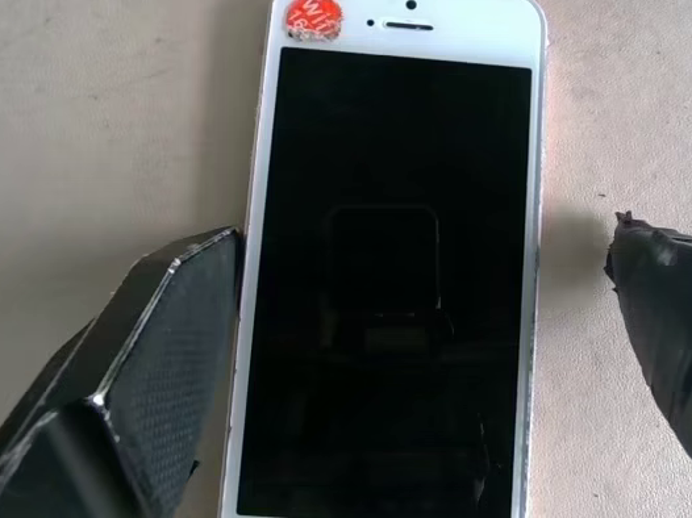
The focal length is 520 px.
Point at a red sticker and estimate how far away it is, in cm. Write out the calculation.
Position in the image: (312, 17)
Endpoints: (284, 17), (342, 17)
Span in pixels = 342 - 284 = 58 px
Actual span ≈ 1.2 cm
Distance = focal length × actual span / span in pixels = 520 × 1.2 / 58 = 10.8 cm
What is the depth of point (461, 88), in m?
0.10
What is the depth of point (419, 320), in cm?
9.8
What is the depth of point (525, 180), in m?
0.10
